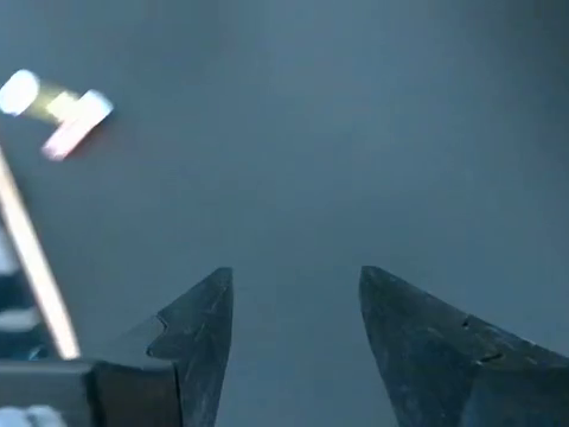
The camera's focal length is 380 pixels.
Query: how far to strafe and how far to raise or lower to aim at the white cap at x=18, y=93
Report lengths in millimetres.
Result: left: 221 mm and up: 40 mm
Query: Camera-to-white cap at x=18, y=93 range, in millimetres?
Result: around 331 mm
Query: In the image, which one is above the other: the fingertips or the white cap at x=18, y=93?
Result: the white cap at x=18, y=93
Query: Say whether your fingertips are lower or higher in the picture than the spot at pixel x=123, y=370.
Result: higher
